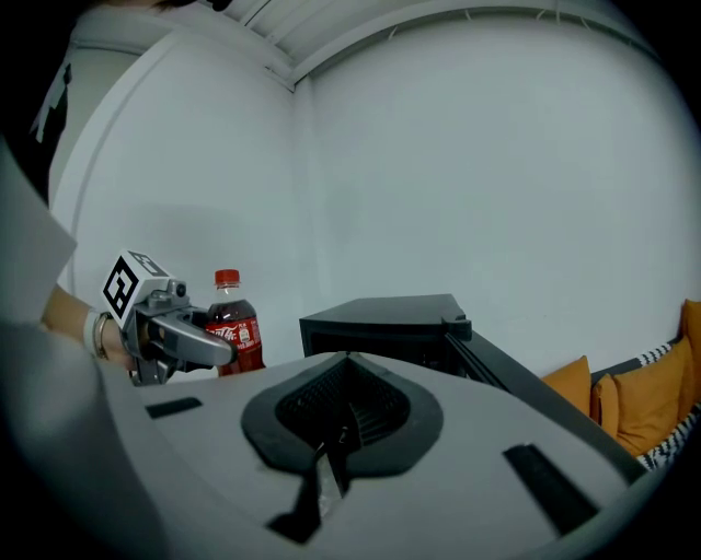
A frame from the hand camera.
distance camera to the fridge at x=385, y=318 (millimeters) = 355
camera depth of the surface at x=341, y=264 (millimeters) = 745
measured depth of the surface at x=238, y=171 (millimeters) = 581
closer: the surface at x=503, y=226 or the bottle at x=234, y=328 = bottle at x=234, y=328
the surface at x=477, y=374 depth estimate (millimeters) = 127
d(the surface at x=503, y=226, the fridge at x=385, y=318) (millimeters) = 516
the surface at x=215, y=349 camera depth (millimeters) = 124
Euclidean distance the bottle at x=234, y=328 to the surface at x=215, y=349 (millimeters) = 28
